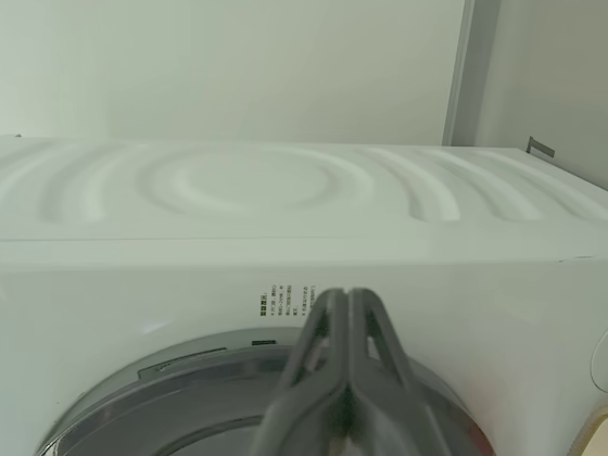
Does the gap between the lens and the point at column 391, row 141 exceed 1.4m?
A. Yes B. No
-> B
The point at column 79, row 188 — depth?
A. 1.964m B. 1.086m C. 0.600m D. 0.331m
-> C
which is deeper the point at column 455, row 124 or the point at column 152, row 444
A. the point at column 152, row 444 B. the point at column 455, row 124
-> B
